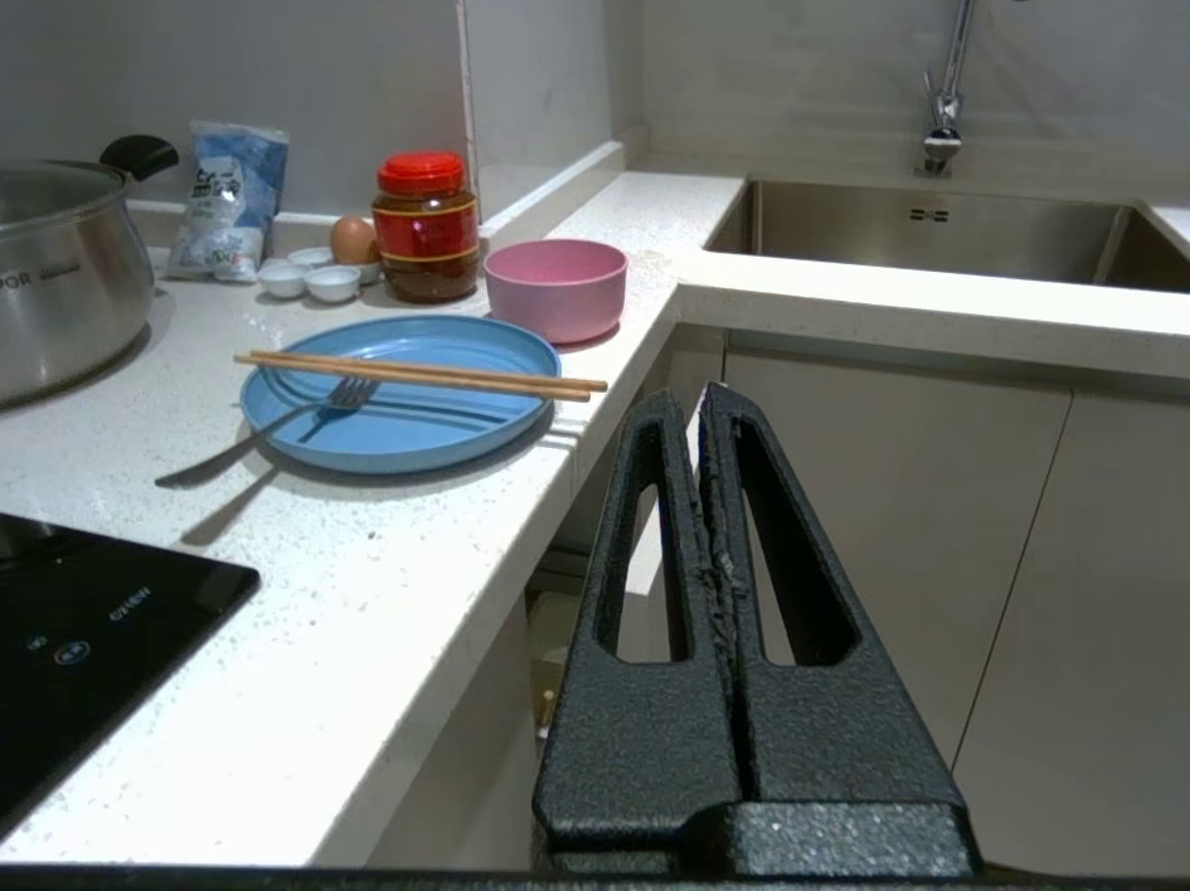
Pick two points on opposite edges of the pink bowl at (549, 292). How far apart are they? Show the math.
Actual size ≈ 10.5 cm
Endpoints: (487, 292), (625, 292)
Apparent size = 625 - 487 = 138 px
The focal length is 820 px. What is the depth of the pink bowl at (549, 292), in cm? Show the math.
Depth = focal length × actual size / apparent size = 820 × 10.5 / 138 = 62.4 cm
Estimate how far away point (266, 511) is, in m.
0.45
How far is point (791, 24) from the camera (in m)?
1.16
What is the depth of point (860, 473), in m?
0.82
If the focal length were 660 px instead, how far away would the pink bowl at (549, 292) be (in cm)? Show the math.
Depth = focal length × actual size / apparent size = 660 × 10.5 / 138 = 50.2 cm
